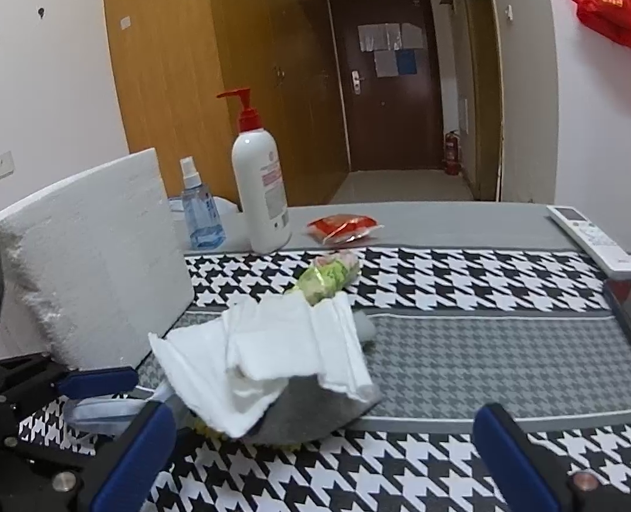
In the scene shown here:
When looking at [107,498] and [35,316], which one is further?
[35,316]

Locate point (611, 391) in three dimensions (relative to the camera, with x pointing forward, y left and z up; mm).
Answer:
(168, -202, -84)

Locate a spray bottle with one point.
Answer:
(200, 213)

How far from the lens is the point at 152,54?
4.312 ft

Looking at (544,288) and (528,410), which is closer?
(528,410)

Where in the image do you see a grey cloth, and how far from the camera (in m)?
(311, 412), 0.176 m

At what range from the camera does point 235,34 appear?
139.4 centimetres

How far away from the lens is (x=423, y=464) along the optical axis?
16.1 cm

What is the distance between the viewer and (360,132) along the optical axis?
3.71 metres

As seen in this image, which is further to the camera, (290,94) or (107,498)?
(290,94)

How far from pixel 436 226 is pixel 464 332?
21.2 cm

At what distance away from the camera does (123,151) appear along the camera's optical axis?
1536mm

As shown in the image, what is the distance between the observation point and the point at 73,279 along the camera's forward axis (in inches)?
8.20

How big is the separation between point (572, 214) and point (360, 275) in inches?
12.40

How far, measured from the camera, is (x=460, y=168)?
339.2cm

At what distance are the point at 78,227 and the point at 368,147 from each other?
3.81 m

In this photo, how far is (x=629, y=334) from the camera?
201 mm

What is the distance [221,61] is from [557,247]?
1418 mm

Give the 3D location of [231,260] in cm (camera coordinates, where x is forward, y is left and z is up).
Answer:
(43.4, 10.3, -0.4)
